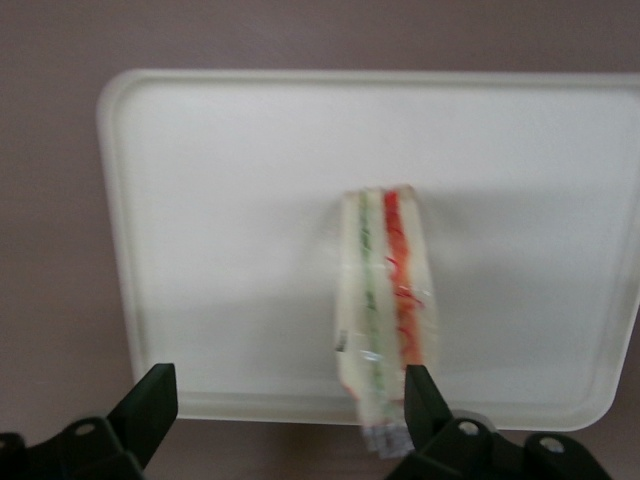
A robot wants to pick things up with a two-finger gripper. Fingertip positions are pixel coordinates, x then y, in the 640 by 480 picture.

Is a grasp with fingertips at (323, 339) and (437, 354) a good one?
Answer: Yes

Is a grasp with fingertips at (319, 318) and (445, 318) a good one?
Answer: Yes

